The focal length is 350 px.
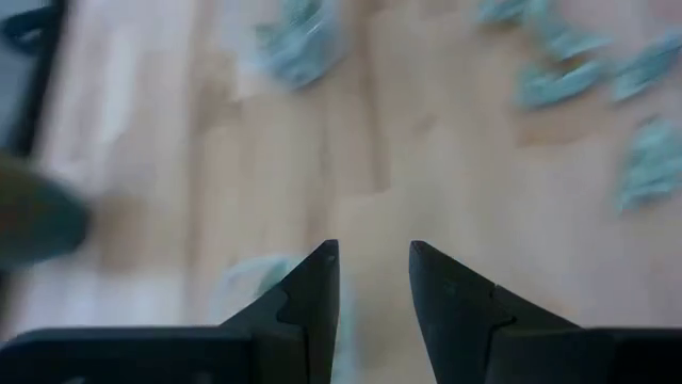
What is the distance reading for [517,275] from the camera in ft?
0.647

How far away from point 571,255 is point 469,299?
0.160 metres

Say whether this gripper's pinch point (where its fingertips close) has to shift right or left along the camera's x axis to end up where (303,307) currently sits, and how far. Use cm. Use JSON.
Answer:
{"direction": "left", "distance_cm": 1.8}

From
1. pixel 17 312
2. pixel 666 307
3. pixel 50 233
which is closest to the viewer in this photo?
pixel 666 307

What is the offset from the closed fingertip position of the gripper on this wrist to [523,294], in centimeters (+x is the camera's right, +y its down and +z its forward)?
(9.1, 3.7, 8.4)

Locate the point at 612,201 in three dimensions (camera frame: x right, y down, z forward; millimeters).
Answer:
(151, 3, 192)

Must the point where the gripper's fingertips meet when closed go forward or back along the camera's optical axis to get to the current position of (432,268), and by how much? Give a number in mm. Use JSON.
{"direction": "back", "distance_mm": 24}

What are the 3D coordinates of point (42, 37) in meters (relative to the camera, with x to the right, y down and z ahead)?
(-0.383, -0.200, 0.434)

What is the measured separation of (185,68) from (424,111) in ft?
0.817

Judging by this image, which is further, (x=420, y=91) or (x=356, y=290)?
(x=420, y=91)

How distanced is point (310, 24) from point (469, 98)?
0.401 feet

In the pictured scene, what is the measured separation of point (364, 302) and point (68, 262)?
0.292 meters

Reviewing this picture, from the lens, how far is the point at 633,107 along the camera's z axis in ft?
0.665

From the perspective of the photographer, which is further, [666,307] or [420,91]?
[420,91]

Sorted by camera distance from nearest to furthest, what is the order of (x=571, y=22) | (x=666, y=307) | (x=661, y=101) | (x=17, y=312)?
(x=666, y=307) < (x=661, y=101) < (x=571, y=22) < (x=17, y=312)

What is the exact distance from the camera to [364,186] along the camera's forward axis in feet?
0.806

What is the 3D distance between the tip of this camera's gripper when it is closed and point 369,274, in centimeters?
12.1

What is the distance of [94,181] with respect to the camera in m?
0.344

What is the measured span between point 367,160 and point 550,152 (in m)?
0.117

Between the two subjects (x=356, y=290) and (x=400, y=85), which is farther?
(x=400, y=85)

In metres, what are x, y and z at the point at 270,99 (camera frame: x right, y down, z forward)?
(-0.064, -0.083, 0.298)

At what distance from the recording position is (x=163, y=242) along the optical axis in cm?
29.1

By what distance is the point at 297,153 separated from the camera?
27.3cm

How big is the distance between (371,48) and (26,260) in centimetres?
33.5

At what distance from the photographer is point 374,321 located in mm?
216

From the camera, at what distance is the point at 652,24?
213 mm

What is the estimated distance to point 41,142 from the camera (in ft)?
1.289
